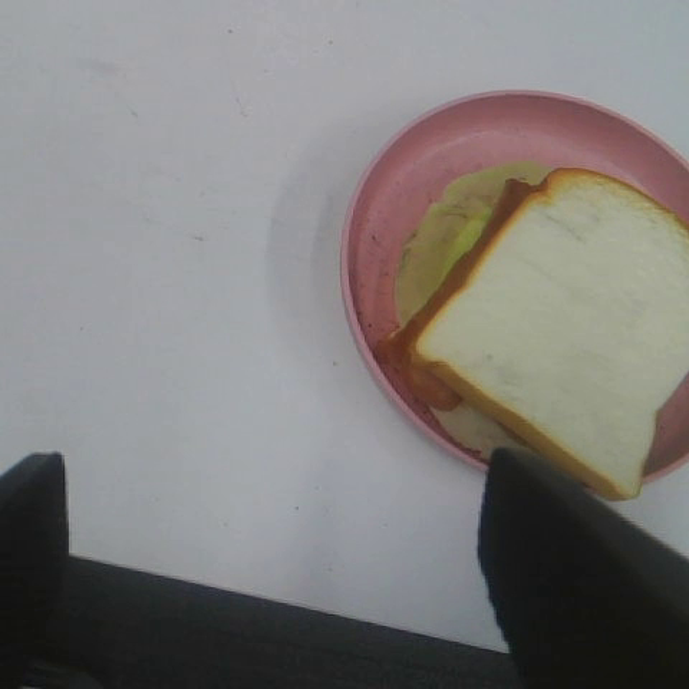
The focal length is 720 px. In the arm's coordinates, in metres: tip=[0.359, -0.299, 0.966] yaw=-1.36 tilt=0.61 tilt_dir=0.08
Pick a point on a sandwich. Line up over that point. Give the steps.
Sandwich: at (557, 326)
Going straight down, the gripper lands at: (219, 495)
Offset right in the picture ≈ 0.149 m
Offset up in the picture ≈ 0.074 m
Picture right, in the arm's axes = (cos(yaw), sin(yaw)) = (cos(-1.36), sin(-1.36)) = (0.209, -0.978)
Picture up, in the arm's axes = (-sin(yaw), cos(yaw)) = (0.978, 0.209)
Move = offset right × picture right + offset up × picture up = 0.149 × (0.209, -0.978) + 0.074 × (0.978, 0.209) = (0.104, -0.130) m
New position = tip + move = (0.359, -0.299) + (0.104, -0.130) = (0.463, -0.429) m
Length of the move = √(0.104² + (-0.130)²) = 0.166 m
Lined up before the move (within 0.02 m)? 0.166 ≥ 0.02, so no
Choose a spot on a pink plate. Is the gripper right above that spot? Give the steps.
Pink plate: at (484, 129)
Going straight down, the gripper lands at: (219, 495)
Offset right in the picture ≈ 0.138 m
Offset up in the picture ≈ 0.191 m
Picture right, in the arm's axes = (cos(yaw), sin(yaw)) = (cos(-1.36), sin(-1.36)) = (0.209, -0.978)
Picture up, in the arm's axes = (-sin(yaw), cos(yaw)) = (0.978, 0.209)
Move = offset right × picture right + offset up × picture up = 0.138 × (0.209, -0.978) + 0.191 × (0.978, 0.209) = (0.216, -0.095) m
New position = tip + move = (0.359, -0.299) + (0.216, -0.095) = (0.575, -0.394) m
Length of the move = √(0.216² + (-0.095)²) = 0.236 m
Lined up (within 0.02 m)? 0.236 ≥ 0.02, so no
